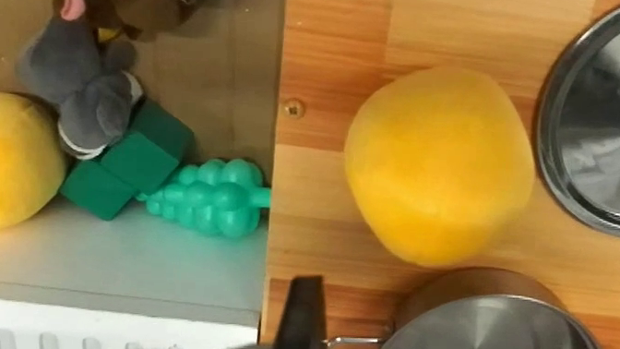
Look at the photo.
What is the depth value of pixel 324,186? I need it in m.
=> Roughly 0.270 m from the viewpoint.
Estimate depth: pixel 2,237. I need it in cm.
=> 35.3 cm or so.
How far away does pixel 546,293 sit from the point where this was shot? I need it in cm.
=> I'd say 26.3 cm.
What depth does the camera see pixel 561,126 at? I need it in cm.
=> 24.0 cm.
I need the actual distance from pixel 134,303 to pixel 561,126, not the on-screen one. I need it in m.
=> About 0.199 m.
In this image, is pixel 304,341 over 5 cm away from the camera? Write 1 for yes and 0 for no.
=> 1
